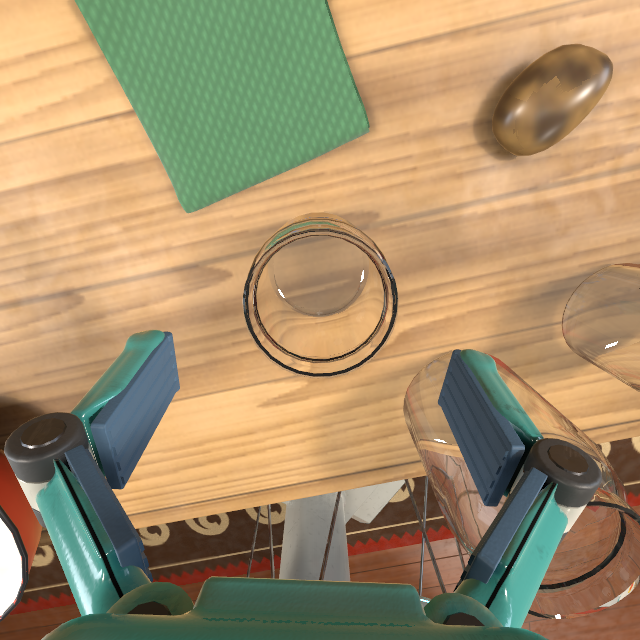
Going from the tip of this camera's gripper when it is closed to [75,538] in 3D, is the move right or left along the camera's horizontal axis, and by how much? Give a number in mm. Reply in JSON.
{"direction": "left", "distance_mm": 44}

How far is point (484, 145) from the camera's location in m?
0.277

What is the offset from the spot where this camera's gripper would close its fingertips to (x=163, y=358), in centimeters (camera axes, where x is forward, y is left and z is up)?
(-1.6, 4.7, 0.5)

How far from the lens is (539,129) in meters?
0.245

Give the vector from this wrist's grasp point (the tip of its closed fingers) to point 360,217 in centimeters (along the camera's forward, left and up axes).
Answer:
(15.6, -3.4, 9.7)

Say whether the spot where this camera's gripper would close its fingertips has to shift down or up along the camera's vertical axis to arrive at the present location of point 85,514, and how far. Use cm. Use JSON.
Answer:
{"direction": "down", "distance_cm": 2.0}

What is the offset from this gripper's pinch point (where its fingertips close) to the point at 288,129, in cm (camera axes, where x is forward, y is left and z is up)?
(13.0, 2.0, 15.2)

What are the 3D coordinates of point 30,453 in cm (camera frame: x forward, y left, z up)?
(8.0, 6.2, -2.9)

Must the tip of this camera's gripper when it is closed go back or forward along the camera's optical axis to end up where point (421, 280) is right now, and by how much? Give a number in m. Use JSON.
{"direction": "forward", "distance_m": 0.173}

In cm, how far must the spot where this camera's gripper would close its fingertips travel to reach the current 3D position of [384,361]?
20.5

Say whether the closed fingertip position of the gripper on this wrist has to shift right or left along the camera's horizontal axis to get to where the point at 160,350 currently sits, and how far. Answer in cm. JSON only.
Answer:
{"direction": "left", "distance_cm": 4.8}

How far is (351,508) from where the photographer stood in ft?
3.655

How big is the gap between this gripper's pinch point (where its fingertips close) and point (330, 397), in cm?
21.3

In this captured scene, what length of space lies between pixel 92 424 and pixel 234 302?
0.742ft

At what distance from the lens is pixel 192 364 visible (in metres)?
0.329

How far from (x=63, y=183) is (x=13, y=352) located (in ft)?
0.508

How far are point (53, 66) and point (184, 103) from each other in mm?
91

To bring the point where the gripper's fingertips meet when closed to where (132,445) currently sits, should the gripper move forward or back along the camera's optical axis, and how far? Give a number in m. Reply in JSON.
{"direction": "back", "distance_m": 0.033}

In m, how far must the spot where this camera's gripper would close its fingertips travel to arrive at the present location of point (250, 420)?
0.234

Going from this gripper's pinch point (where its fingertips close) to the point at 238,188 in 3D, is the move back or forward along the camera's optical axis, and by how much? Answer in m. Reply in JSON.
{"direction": "forward", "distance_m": 0.143}
